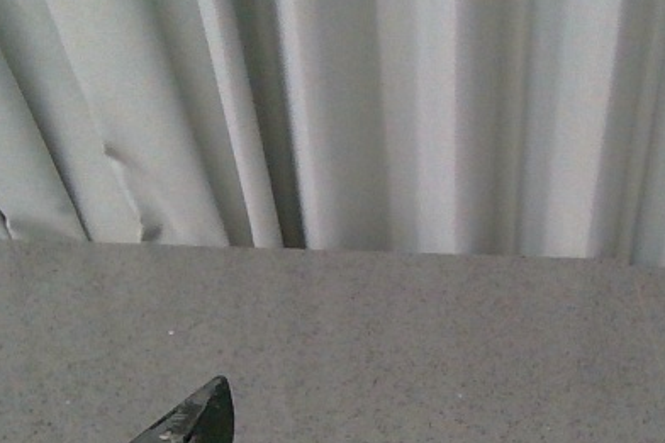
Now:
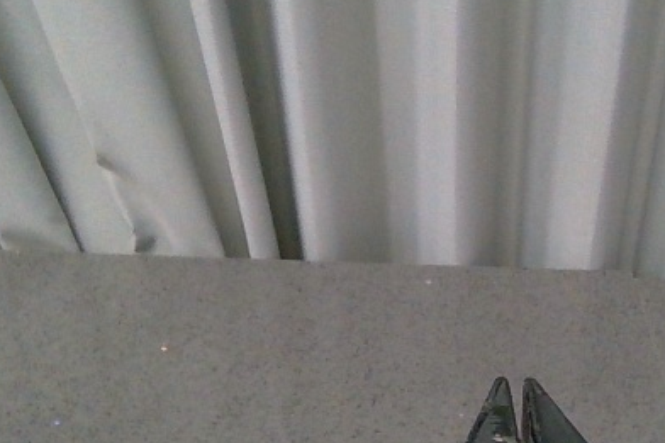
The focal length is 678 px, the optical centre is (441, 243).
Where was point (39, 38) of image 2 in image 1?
[49, 30]
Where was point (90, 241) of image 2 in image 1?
[98, 230]
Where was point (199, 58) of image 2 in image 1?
[204, 50]
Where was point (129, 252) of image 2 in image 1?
[136, 240]
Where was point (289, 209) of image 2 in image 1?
[292, 199]
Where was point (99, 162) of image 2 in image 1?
[106, 152]
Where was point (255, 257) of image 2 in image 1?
[259, 245]
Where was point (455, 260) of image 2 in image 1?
[455, 248]
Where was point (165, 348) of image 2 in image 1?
[172, 332]
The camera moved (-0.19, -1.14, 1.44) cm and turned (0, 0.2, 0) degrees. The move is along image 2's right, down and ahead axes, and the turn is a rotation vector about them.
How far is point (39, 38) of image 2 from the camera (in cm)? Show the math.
Match in image 1: (49, 30)
Lens distortion: small
With the camera's turn undone = (49, 30) rotated by (0, -0.2, 0) degrees = (46, 30)
Disparity in y = 30 - 38 = -8 px, too small to triangulate
Depth ~ 59.4 cm
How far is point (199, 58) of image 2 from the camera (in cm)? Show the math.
Match in image 1: (204, 50)
Lens distortion: small
With the camera's turn undone = (204, 50) rotated by (0, -0.2, 0) degrees = (201, 50)
Disparity in y = 50 - 58 = -8 px, too small to triangulate
Depth ~ 61.0 cm
